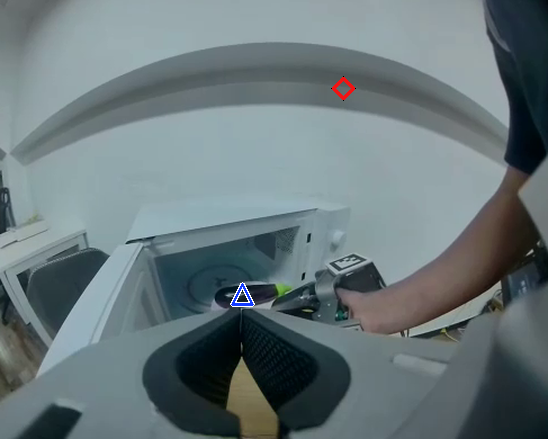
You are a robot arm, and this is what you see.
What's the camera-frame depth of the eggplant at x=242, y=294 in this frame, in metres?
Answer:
Approximately 0.324 m
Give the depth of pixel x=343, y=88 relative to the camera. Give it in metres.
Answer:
Approximately 0.571 m
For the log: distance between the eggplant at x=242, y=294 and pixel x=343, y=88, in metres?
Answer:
Approximately 0.788 m
